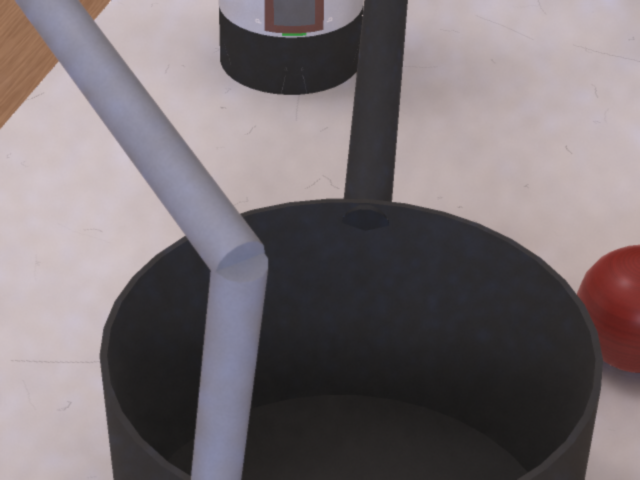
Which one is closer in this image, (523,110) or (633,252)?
(633,252)

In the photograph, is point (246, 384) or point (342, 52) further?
point (342, 52)

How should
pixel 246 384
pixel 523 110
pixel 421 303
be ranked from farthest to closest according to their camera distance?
pixel 523 110 → pixel 421 303 → pixel 246 384

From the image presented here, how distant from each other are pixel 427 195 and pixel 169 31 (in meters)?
0.236

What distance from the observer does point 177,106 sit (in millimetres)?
1067

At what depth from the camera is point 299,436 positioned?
32.80 inches

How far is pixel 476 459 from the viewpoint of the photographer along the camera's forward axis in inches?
32.38

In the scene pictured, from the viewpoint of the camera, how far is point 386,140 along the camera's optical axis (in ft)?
2.701

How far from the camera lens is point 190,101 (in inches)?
42.19

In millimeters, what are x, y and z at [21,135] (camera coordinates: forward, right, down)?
(1040, -173, -61)

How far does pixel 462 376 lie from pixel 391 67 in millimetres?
152

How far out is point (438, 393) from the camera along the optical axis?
2.760 ft

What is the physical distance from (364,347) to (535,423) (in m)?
0.091

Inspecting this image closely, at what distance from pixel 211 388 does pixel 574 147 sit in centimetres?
67.0

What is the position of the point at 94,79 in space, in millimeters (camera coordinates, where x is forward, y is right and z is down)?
(397, -50, -36)

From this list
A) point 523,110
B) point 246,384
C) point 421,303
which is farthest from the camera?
point 523,110

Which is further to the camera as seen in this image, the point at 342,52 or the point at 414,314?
the point at 342,52

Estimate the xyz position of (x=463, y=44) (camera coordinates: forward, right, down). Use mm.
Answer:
(1129, 90, -123)

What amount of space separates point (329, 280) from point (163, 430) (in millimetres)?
101

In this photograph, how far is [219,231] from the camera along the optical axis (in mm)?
371

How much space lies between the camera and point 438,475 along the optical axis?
0.814m

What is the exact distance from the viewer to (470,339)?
32.02 inches

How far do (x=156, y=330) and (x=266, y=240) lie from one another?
65 millimetres
